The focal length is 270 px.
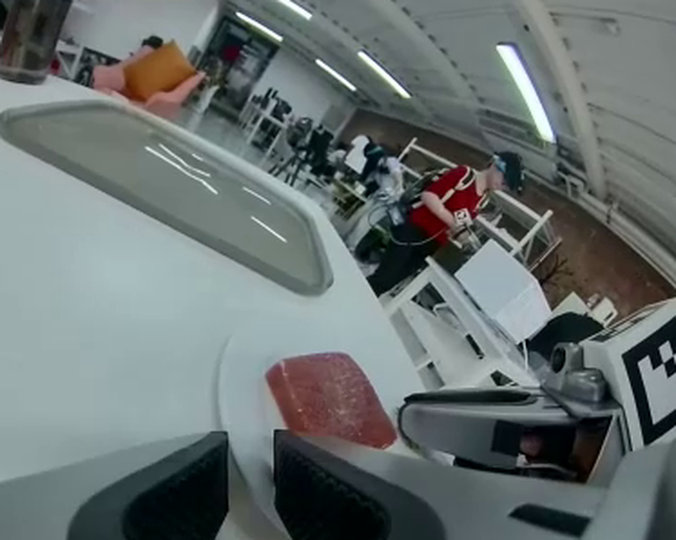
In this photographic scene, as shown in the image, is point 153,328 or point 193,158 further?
point 193,158

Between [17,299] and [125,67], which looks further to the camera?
[125,67]

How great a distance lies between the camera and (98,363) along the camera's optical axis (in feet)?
0.255

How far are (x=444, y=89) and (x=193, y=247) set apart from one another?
5.069 metres

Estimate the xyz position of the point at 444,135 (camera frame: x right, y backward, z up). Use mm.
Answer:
(2053, -4983, 2453)

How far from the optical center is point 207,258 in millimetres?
182

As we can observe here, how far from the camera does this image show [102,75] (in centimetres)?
125.3

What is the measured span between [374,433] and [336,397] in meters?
0.030

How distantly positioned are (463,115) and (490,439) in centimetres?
529.1

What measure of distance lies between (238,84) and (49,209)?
664.2cm

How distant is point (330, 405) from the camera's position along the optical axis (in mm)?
129

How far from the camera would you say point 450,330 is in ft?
5.067

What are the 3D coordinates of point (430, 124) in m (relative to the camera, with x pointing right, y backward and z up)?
(1.946, -5.366, 2.871)

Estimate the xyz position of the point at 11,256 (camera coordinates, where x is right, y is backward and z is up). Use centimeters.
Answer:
(-15.0, -7.1, 1.1)

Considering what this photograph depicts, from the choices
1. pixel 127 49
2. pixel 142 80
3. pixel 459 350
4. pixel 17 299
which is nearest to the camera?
pixel 17 299

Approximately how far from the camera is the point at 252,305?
0.590 ft

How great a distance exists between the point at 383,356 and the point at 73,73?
342.8 centimetres

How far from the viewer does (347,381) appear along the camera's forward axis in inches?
5.97

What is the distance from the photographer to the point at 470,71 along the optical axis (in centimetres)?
330.3

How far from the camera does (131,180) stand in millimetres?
185

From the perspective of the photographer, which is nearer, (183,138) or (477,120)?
(183,138)

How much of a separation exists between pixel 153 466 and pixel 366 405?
0.378ft

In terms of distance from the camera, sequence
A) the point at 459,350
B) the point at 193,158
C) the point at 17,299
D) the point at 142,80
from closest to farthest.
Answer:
1. the point at 17,299
2. the point at 193,158
3. the point at 459,350
4. the point at 142,80
